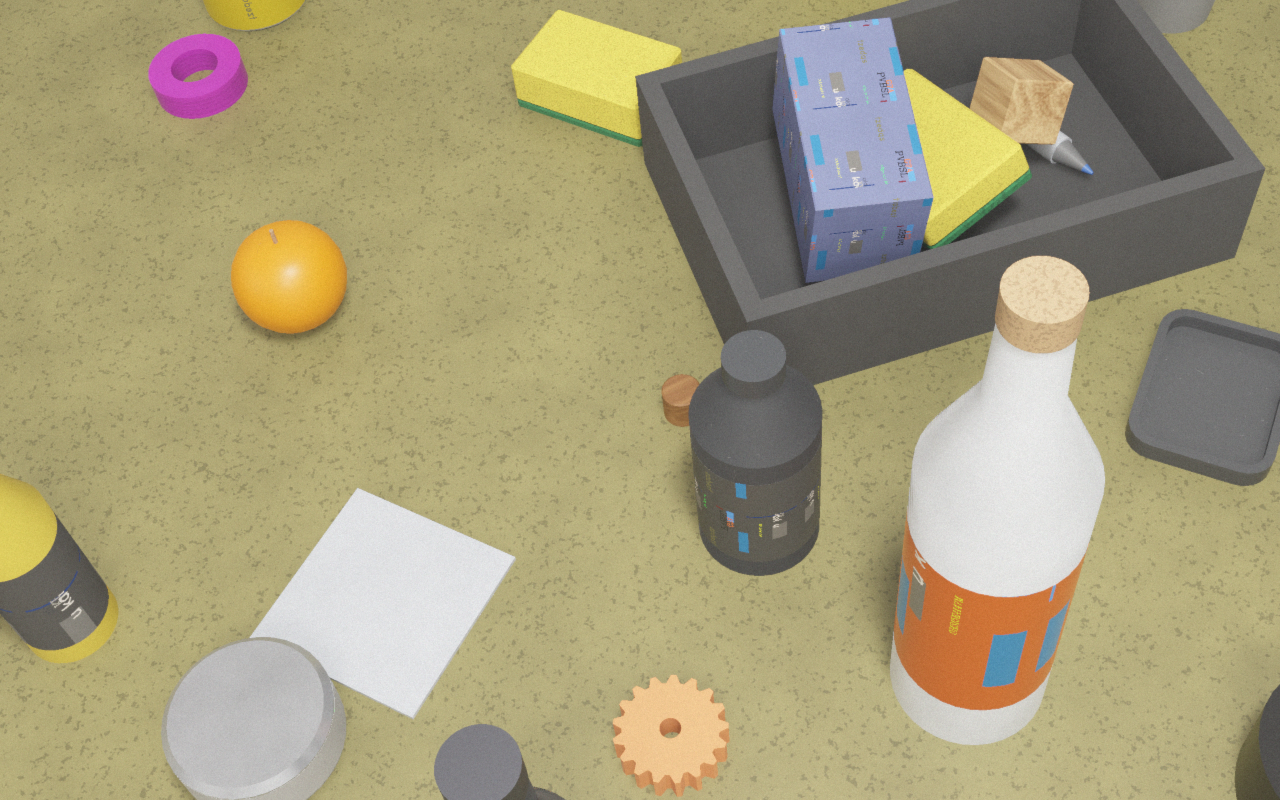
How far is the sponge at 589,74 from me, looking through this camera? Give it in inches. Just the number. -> 39.8
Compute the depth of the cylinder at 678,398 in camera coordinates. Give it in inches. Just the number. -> 34.5
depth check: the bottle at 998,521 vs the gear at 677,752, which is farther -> gear
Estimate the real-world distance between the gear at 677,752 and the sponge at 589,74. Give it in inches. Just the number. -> 17.9
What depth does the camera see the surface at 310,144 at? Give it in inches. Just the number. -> 41.1
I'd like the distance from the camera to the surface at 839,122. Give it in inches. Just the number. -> 34.2
